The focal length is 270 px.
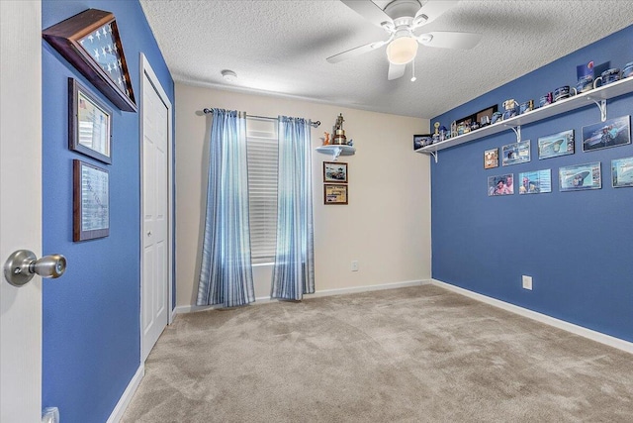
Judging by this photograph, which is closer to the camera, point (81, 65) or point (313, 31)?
point (81, 65)

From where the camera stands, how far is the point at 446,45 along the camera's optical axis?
76.3 inches

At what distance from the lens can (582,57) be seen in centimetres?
240

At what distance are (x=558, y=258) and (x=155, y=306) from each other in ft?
11.9

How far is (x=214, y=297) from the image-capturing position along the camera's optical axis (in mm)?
3012

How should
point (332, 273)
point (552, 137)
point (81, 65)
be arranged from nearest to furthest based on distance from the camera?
point (81, 65)
point (552, 137)
point (332, 273)

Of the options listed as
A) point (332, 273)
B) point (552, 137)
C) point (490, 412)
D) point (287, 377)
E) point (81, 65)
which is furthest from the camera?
point (332, 273)

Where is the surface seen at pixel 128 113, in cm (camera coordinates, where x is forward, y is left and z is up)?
(165, 114, 59)

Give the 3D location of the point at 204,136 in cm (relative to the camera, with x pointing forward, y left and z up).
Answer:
(311, 128, 85)

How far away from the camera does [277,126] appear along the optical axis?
337 cm

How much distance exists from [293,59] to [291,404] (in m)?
2.70

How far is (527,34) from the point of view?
2.20 m

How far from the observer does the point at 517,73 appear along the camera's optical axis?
2.84 meters

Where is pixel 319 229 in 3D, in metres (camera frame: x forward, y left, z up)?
(3.60, -0.05, -0.23)

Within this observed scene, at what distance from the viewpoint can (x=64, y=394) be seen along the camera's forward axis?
3.30 feet

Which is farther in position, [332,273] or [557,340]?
[332,273]

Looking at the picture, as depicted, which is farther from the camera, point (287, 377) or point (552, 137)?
point (552, 137)

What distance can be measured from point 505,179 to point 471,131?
695 mm

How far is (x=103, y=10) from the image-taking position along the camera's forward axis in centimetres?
129

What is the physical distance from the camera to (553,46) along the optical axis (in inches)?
93.2

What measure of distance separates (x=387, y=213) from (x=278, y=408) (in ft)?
9.61

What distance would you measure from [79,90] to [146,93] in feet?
3.57

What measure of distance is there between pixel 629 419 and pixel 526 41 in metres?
2.66
